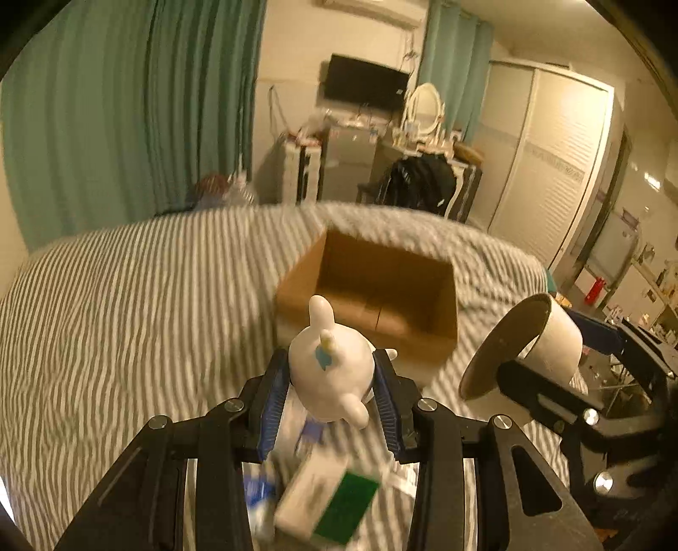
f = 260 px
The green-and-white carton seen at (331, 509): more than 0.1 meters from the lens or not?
yes

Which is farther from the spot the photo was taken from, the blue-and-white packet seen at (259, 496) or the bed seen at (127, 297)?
bed

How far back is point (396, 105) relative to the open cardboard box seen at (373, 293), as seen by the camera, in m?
1.41

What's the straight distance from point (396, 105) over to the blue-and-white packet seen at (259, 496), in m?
2.62

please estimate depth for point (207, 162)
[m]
1.94

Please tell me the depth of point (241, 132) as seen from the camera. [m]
1.84

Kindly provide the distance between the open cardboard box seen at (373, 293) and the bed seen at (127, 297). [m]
0.50

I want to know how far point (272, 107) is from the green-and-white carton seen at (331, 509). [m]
2.33

